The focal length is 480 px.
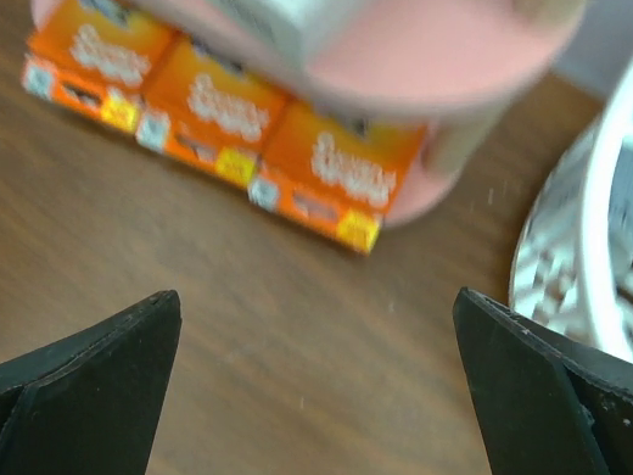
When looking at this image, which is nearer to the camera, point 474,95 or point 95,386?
point 95,386

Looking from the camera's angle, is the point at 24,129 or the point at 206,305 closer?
the point at 206,305

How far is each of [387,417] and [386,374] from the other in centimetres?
3.0

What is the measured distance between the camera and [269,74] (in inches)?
8.53

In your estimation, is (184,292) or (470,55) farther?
(184,292)

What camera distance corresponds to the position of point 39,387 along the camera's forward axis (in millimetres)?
76

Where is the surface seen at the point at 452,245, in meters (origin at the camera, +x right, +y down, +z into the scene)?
(0.109, 0.006, 0.384)

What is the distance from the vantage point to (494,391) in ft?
0.378

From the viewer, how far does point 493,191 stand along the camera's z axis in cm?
39.7

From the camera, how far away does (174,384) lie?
35.0cm

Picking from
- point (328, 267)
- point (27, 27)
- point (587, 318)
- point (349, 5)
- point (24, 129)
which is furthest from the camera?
point (27, 27)

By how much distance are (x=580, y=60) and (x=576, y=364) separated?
0.417 meters

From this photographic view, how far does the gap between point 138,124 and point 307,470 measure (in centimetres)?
28.2

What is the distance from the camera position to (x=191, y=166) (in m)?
0.398

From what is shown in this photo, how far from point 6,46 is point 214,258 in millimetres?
275

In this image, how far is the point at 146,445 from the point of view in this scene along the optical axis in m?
0.121

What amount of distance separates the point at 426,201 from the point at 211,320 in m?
0.187

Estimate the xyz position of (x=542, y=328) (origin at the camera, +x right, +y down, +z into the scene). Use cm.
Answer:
(5.2, 2.1, 10.9)

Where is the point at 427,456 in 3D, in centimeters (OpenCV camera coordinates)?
(8.0, 15.7, 34.0)

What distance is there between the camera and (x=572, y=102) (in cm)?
42.2

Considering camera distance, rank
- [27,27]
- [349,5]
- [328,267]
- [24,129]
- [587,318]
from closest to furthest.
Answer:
[349,5]
[587,318]
[328,267]
[24,129]
[27,27]

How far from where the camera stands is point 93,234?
1.246 ft

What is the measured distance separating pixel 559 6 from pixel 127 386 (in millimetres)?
212
